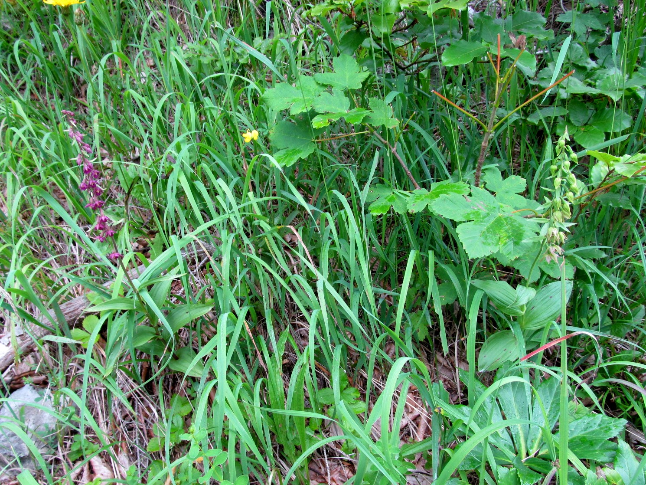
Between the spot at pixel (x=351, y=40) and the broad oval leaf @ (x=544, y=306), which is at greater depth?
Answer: The spot at pixel (x=351, y=40).
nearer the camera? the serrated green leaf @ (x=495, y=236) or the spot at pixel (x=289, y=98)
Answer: It's the serrated green leaf @ (x=495, y=236).
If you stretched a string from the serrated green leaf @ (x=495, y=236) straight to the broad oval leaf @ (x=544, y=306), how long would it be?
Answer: About 127mm, straight-line.
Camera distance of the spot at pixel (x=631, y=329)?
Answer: I'd say 590mm.
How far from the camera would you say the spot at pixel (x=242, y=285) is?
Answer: 614mm.
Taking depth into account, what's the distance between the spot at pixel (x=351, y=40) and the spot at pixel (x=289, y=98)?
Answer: 140mm or so.
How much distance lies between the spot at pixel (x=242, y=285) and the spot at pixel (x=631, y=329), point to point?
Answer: Roughly 477mm.
